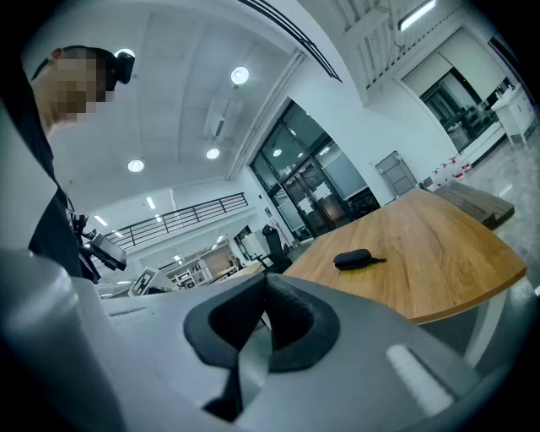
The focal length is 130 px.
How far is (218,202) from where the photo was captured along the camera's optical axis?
15.963 ft

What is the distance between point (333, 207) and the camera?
3613 millimetres

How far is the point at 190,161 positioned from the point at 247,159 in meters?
2.194

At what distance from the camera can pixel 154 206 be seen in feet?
11.865

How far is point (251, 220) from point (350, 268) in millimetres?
5561

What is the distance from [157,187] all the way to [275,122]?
475.1cm

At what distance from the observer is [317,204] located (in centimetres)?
395.4

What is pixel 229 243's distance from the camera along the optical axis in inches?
220.86

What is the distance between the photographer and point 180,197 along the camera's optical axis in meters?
4.181

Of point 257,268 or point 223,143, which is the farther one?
point 223,143

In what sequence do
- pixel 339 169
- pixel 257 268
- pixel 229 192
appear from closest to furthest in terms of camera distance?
pixel 257 268 < pixel 339 169 < pixel 229 192

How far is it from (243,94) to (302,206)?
405.8cm

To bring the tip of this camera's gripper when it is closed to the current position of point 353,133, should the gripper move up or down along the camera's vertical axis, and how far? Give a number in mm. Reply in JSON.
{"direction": "up", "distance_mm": 1865}

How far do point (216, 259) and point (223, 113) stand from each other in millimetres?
5388

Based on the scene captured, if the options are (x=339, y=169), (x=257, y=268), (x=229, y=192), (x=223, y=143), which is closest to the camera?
(x=257, y=268)

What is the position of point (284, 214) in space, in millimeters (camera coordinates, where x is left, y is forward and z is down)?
(-643, 5015, 114)

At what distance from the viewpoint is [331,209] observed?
369.3cm

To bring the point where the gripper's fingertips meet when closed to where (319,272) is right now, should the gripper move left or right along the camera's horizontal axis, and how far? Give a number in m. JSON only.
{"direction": "right", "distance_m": 0.254}

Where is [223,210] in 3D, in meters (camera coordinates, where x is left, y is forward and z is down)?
(1.783, 4.836, -0.052)

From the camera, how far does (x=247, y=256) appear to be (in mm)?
5720

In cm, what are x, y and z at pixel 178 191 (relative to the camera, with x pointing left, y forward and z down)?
(342.2, 421.9, -78.8)

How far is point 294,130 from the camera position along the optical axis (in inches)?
144.43

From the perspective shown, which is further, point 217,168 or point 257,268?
point 217,168

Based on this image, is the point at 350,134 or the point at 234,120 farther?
the point at 234,120

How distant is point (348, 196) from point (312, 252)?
3.123m

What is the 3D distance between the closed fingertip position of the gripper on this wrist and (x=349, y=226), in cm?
107.3

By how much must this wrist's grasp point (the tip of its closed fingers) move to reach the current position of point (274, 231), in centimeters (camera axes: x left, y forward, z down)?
(-10.4, 191.3, 26.4)
